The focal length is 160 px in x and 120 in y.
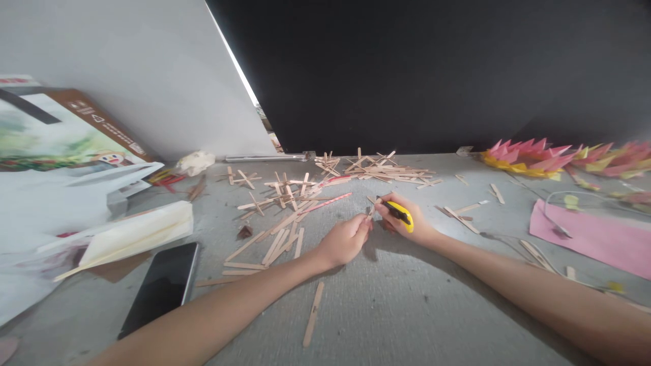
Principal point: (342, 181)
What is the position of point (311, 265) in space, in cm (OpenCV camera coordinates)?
(-5.1, 18.1, 26.3)

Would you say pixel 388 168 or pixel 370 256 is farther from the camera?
pixel 388 168

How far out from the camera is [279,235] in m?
0.361

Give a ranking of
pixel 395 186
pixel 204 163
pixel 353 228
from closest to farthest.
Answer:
1. pixel 353 228
2. pixel 395 186
3. pixel 204 163

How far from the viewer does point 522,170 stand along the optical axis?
488 millimetres

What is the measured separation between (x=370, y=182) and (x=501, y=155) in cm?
42.7

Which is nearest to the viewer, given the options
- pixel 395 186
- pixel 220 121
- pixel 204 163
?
pixel 395 186

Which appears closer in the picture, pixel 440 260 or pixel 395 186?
pixel 440 260

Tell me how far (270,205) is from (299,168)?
0.666ft

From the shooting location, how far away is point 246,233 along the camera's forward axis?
36.3cm

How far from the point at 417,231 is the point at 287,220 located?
288 millimetres

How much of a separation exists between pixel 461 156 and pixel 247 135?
0.769 meters

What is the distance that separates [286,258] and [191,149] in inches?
24.77

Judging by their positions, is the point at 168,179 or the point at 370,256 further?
the point at 168,179

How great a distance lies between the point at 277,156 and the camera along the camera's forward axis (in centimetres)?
59.5

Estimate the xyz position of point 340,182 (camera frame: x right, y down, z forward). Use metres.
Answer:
(-0.006, 0.002, 0.499)

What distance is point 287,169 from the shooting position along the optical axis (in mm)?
570

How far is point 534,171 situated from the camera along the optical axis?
0.478 meters

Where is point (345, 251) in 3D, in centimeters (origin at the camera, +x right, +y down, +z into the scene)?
(0.5, 15.7, 27.1)

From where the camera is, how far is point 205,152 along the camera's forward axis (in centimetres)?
58.4

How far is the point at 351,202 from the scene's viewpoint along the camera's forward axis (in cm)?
43.1

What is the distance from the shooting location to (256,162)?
0.618 meters

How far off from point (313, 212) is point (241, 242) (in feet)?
0.572
